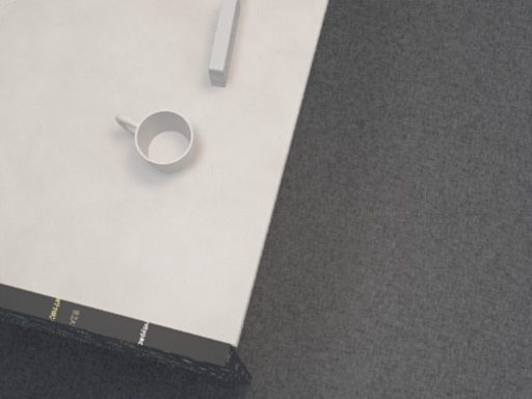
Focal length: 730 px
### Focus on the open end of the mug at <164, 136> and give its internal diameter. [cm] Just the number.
7

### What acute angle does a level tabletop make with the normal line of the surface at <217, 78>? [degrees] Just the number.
0

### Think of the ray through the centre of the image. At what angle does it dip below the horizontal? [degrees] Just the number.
75

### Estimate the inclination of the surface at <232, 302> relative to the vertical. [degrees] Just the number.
90

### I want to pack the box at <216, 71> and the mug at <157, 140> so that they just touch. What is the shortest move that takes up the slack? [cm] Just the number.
7

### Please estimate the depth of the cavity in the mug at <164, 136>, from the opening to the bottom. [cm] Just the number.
5

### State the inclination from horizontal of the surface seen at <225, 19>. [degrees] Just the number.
0

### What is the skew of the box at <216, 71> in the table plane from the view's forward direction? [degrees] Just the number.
9

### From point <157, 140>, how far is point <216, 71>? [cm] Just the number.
12

